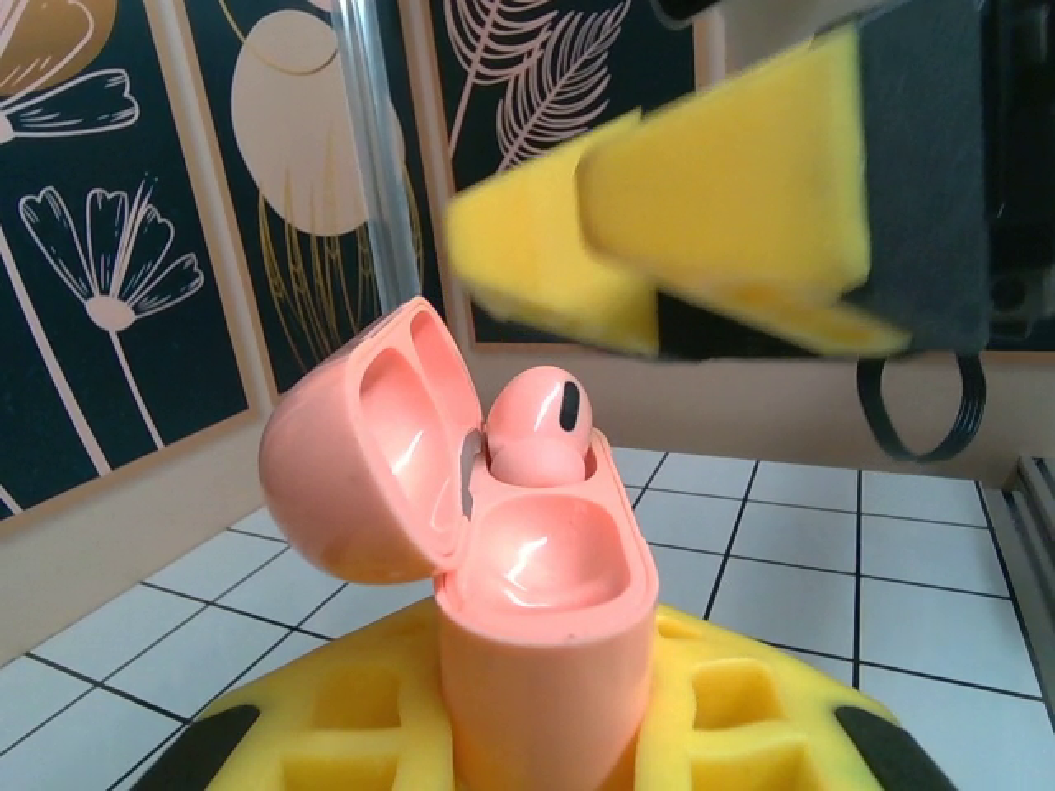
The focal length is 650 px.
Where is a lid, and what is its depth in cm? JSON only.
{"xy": [371, 445], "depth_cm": 5.7}
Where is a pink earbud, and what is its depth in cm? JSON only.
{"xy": [539, 421], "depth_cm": 8.6}
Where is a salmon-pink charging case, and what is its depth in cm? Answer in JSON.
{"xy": [383, 490], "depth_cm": 5.6}
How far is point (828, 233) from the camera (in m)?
0.085
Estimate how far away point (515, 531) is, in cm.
7.1
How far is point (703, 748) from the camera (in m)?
0.057
